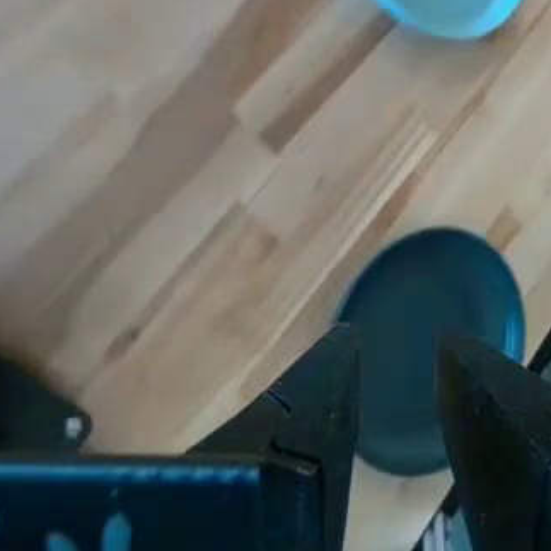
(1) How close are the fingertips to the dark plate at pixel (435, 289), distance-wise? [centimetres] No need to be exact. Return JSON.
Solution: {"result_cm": 35}
